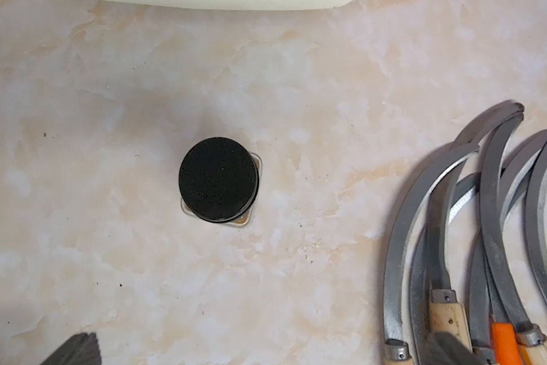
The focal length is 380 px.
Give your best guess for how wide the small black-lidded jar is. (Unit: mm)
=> The estimated width of the small black-lidded jar is 43 mm.
